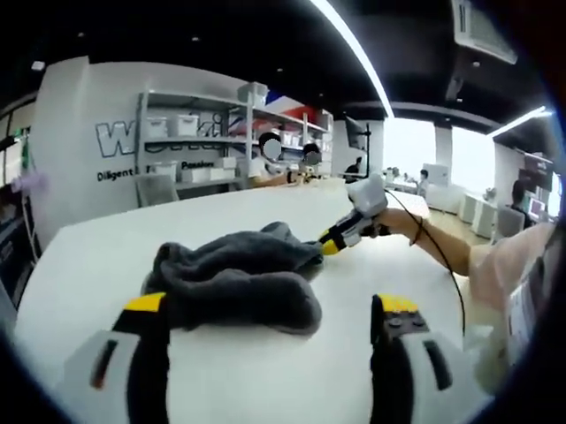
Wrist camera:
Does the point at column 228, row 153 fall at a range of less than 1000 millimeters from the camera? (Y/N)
N.
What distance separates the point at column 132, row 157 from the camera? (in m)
Roughly 1.790 meters from the viewpoint.
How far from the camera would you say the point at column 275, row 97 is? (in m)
3.774 meters, roughly.
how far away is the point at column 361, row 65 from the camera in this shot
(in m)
I'd say 2.482 meters.
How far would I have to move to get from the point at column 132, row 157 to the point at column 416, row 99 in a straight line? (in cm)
About 630.1 centimeters.
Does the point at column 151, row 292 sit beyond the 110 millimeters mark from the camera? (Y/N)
Y.
